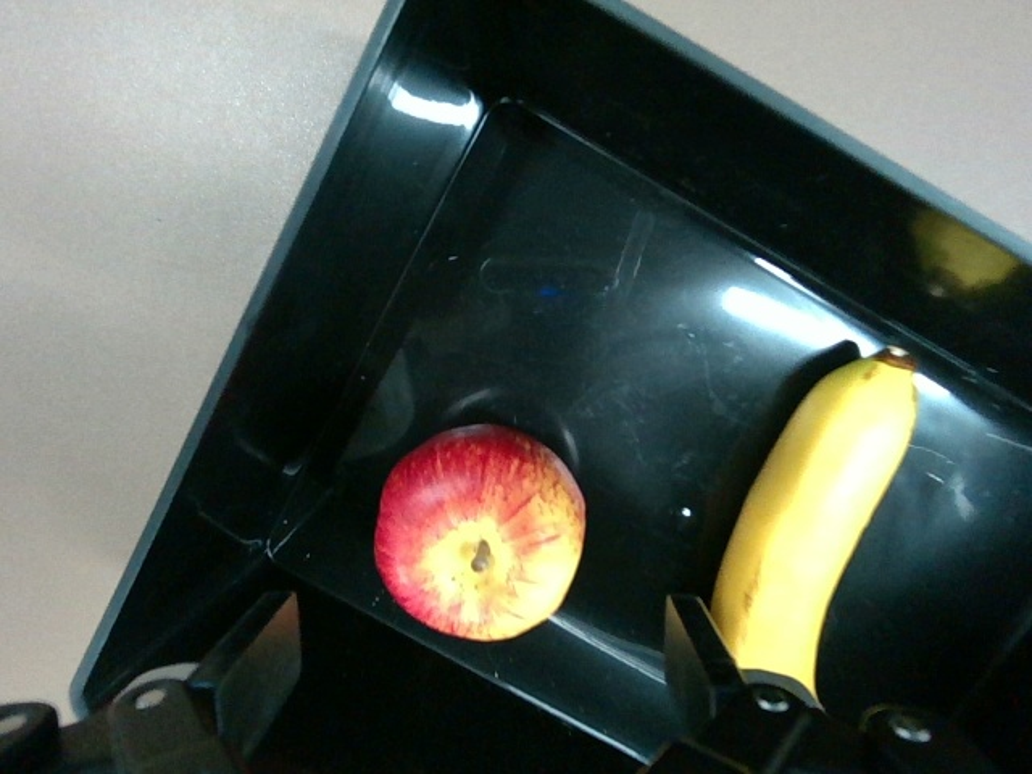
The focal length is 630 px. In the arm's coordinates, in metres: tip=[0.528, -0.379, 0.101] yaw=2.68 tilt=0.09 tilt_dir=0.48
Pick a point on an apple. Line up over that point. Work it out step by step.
Apple: pixel (478, 540)
Going straight down, the gripper lands at: (494, 569)
Gap right in the image ≈ -0.005 m
Gap up in the image ≈ 0.010 m
Image right, in the arm's axes = (cos(yaw), sin(yaw)) = (cos(2.68), sin(2.68)) = (-0.895, 0.445)
Image up, in the arm's axes = (-sin(yaw), cos(yaw)) = (-0.445, -0.895)
Move = gap right · image right + gap up · image up = -0.005 · (-0.895, 0.445) + 0.010 · (-0.445, -0.895) = (0.000, -0.011) m
Target = tip + move = (0.528, -0.379) + (0.000, -0.011) = (0.528, -0.390) m
Length of the move = √(0.000² + (-0.011)²) = 0.011 m
Already lined up (within 0.02 m)? 0.011 < 0.02, so yes
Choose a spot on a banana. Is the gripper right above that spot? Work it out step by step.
Banana: pixel (829, 468)
Going straight down, the gripper lands at: (494, 569)
Gap right in the image ≈ 0.116 m
Gap up in the image ≈ 0.025 m
Image right, in the arm's axes = (cos(yaw), sin(yaw)) = (cos(2.68), sin(2.68)) = (-0.895, 0.445)
Image up, in the arm's axes = (-sin(yaw), cos(yaw)) = (-0.445, -0.895)
Move = gap right · image right + gap up · image up = 0.116 · (-0.895, 0.445) + 0.025 · (-0.445, -0.895) = (-0.115, 0.029) m
Target = tip + move = (0.528, -0.379) + (-0.115, 0.029) = (0.413, -0.350) m
Length of the move = √((-0.115)² + 0.029²) = 0.119 m
Lined up (within 0.02 m)? 0.119 ≥ 0.02, so no
